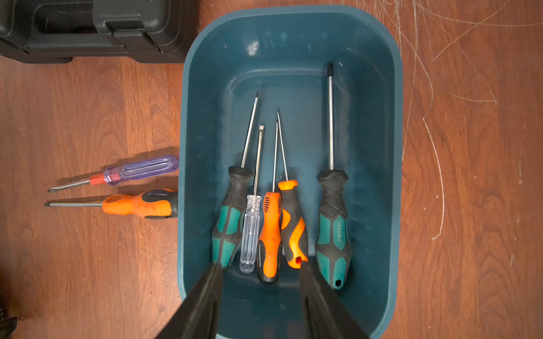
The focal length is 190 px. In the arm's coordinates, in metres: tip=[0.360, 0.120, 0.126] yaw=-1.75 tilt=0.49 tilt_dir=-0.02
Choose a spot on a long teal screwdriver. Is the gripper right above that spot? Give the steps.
Long teal screwdriver: pixel (229, 226)
Spot straight below the gripper: (274, 224)
Error right in the image ≈ -0.044 m
Error up in the image ≈ -0.001 m
Image right, in the arm's axes = (cos(yaw), sin(yaw)) = (cos(-1.75), sin(-1.75)) = (-0.178, -0.984)
Image up, in the arm's axes = (-sin(yaw), cos(yaw)) = (0.984, -0.178)
Move = error right × image right + error up × image up = -0.044 × (-0.178, -0.984) + (-0.001) × (0.984, -0.178) = (0.007, 0.043) m
New position = tip + move = (0.360, 0.120) + (0.007, 0.043) = (0.367, 0.163) m
Distance to move = √(0.007² + 0.043²) = 0.044 m
Lined up (within 0.02 m)? 0.044 ≥ 0.02, so no
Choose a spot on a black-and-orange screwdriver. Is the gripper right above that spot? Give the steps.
Black-and-orange screwdriver: pixel (293, 225)
Spot straight below the gripper: (274, 224)
Error right in the image ≈ 0.019 m
Error up in the image ≈ 0.001 m
Image right, in the arm's axes = (cos(yaw), sin(yaw)) = (cos(-1.75), sin(-1.75)) = (-0.178, -0.984)
Image up, in the arm's axes = (-sin(yaw), cos(yaw)) = (0.984, -0.178)
Move = error right × image right + error up × image up = 0.019 × (-0.178, -0.984) + 0.001 × (0.984, -0.178) = (-0.002, -0.019) m
New position = tip + move = (0.360, 0.120) + (-0.002, -0.019) = (0.358, 0.101) m
Distance to move = √((-0.002)² + (-0.019)²) = 0.019 m
Lined up (within 0.02 m)? 0.019 < 0.02, so yes
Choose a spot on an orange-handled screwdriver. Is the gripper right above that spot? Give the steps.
Orange-handled screwdriver: pixel (155, 204)
Spot straight below the gripper: (274, 224)
Error right in the image ≈ -0.119 m
Error up in the image ≈ 0.018 m
Image right, in the arm's axes = (cos(yaw), sin(yaw)) = (cos(-1.75), sin(-1.75)) = (-0.178, -0.984)
Image up, in the arm's axes = (-sin(yaw), cos(yaw)) = (0.984, -0.178)
Move = error right × image right + error up × image up = -0.119 × (-0.178, -0.984) + 0.018 × (0.984, -0.178) = (0.039, 0.114) m
New position = tip + move = (0.360, 0.120) + (0.039, 0.114) = (0.399, 0.234) m
Distance to move = √(0.039² + 0.114²) = 0.120 m
Lined up (within 0.02 m)? 0.120 ≥ 0.02, so no
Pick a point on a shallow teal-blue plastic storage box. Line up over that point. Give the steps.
Shallow teal-blue plastic storage box: pixel (266, 51)
Spot straight below the gripper: (274, 224)
Error right in the image ≈ -0.007 m
Error up in the image ≈ 0.157 m
Image right, in the arm's axes = (cos(yaw), sin(yaw)) = (cos(-1.75), sin(-1.75)) = (-0.178, -0.984)
Image up, in the arm's axes = (-sin(yaw), cos(yaw)) = (0.984, -0.178)
Move = error right × image right + error up × image up = -0.007 × (-0.178, -0.984) + 0.157 × (0.984, -0.178) = (0.156, -0.021) m
New position = tip + move = (0.360, 0.120) + (0.156, -0.021) = (0.516, 0.099) m
Distance to move = √(0.156² + (-0.021)²) = 0.157 m
Lined up before moving (within 0.02 m)? 0.157 ≥ 0.02, so no
